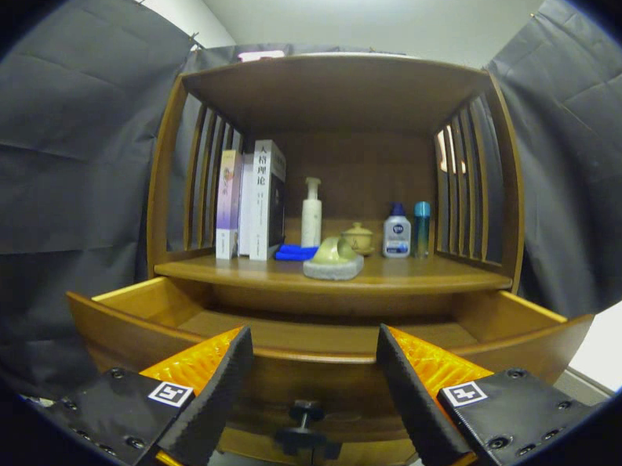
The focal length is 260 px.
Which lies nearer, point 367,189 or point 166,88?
point 367,189

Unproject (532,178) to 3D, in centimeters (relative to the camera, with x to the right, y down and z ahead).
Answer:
(99.1, -27.8, 80.8)

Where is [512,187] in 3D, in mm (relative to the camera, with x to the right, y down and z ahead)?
(291, -75, 282)

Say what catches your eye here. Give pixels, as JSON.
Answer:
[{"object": "countertop", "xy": [361, 273]}]

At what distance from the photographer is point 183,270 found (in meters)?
0.348

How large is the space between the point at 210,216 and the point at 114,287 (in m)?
0.625

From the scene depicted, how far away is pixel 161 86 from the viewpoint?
0.929 m

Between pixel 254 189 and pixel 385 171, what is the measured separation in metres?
0.357

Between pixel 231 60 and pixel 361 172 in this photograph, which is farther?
pixel 231 60

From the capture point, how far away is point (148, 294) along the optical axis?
30.5 cm

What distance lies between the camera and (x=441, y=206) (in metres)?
0.594

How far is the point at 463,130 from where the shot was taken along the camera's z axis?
17.11 inches

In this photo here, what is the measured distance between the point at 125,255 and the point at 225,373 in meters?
0.966

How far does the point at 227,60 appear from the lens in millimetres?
1159

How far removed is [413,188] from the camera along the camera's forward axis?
63.7 cm

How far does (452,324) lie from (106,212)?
3.613ft

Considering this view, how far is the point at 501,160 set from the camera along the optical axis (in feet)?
0.993

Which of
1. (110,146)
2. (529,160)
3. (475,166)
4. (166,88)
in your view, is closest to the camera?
(475,166)
